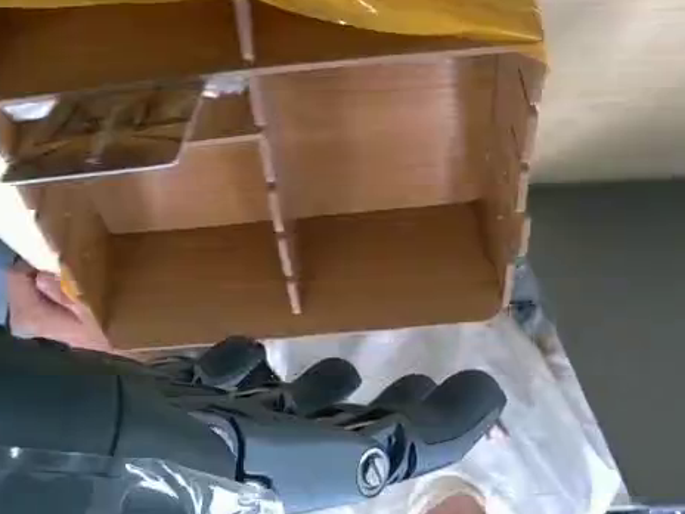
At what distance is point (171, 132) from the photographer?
0.606 feet

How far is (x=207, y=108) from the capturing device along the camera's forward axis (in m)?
0.23

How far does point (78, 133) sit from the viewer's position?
0.627 ft

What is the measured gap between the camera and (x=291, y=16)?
214 millimetres

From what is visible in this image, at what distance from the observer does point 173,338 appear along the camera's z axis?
0.987ft

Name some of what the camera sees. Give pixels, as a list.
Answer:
- box (393, 257)
- clear-sleeved card (109, 127)
